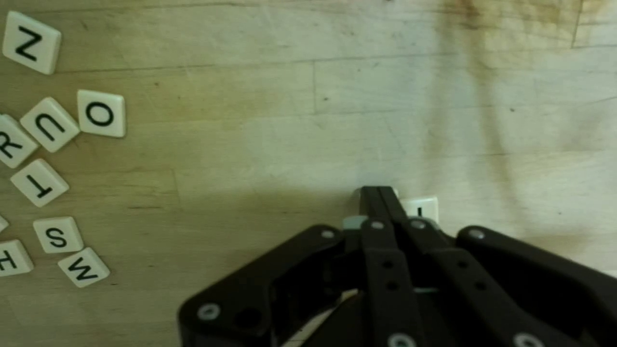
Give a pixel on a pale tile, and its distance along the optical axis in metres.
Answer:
(422,207), 0.177 metres

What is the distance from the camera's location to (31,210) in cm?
17.7

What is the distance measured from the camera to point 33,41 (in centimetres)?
14.3

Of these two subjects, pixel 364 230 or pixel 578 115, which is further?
pixel 578 115

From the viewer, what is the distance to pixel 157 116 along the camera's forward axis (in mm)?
159

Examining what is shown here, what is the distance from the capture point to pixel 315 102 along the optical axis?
15.8 centimetres

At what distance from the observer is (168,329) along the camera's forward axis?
0.08m

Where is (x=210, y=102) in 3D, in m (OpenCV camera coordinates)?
(-0.044, -0.032, 0.157)

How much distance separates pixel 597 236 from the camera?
0.18 m

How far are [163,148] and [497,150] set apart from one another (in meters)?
0.16

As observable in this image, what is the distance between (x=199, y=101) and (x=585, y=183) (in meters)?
0.19

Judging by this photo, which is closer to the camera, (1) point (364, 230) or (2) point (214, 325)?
(2) point (214, 325)

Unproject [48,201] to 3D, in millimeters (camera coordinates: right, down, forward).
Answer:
(-126, 13, 170)

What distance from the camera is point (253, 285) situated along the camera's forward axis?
95 mm

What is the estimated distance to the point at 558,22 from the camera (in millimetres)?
146

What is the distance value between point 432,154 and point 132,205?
0.15m

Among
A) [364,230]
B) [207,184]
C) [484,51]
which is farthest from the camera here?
[207,184]

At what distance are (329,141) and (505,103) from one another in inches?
3.17
